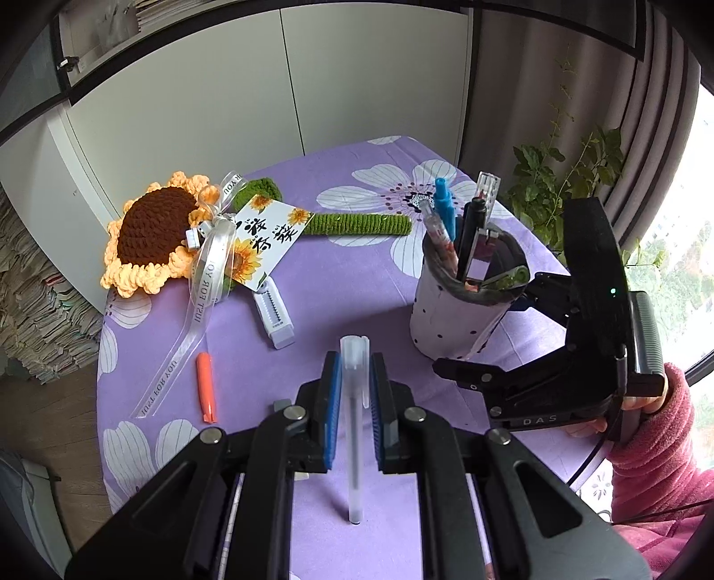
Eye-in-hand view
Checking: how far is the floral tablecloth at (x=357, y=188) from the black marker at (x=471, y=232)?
Approx. 27.2 cm.
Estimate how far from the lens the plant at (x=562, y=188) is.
Approx. 46.1 cm.
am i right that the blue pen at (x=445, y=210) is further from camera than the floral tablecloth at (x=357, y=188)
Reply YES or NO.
NO.
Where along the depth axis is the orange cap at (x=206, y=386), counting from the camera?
Approx. 20.2 cm.
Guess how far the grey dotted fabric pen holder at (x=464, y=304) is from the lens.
Approx. 14.5 cm.
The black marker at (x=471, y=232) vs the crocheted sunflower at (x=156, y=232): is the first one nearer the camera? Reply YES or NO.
YES.
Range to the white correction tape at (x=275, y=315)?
Approx. 23.8 cm.
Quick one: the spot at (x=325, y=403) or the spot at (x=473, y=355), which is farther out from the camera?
The spot at (x=473, y=355).
